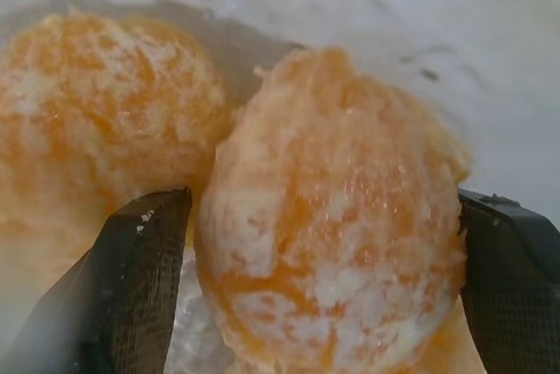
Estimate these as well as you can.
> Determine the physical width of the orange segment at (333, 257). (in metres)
Width-wise, the orange segment at (333, 257) comes in at 0.051 meters.
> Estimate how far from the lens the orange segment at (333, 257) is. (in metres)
The z-distance from the camera to the orange segment at (333, 257) is 0.072 meters.
